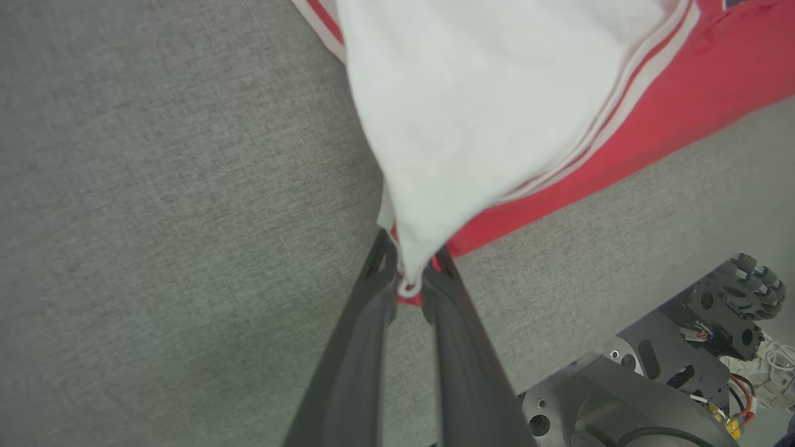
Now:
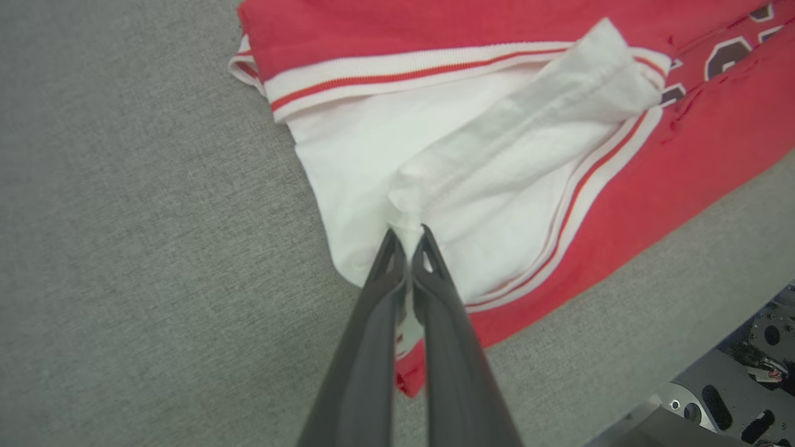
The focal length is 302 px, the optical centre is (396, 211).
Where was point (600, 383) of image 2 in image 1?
[577, 314]
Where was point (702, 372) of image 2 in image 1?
[643, 328]
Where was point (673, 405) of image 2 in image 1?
[613, 354]
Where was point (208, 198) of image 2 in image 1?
[162, 61]
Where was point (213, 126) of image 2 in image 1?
out of view
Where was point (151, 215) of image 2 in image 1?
[87, 74]
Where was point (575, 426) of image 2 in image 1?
[548, 354]
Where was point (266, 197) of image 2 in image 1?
[238, 69]
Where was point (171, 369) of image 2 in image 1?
[111, 266]
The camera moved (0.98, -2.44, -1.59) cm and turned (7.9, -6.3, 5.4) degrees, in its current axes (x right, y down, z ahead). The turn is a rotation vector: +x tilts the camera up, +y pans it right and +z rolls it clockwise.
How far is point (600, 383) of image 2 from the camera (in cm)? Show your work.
Match in image 1: (577, 314)
Lens distortion: small
Without the rotation = (577, 314) rotated by (-7.9, 6.3, -5.4) degrees = (651, 352)
Parallax in x = 651 - 600 = 51 px
Pixels from centre = 651 - 396 = 255 px
Depth = (focal length · move right - pixels from centre · move ahead) / parallax = (302 · 0.98 - 255 · (-1.59)) / 51 = (295.96 - (-405.45)) / 51 = 701.41 / 51 = 13.8 cm
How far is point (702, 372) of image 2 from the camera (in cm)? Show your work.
Match in image 1: (643, 328)
Lens distortion: too large to triangulate
Estimated depth ≈ 35.2 cm
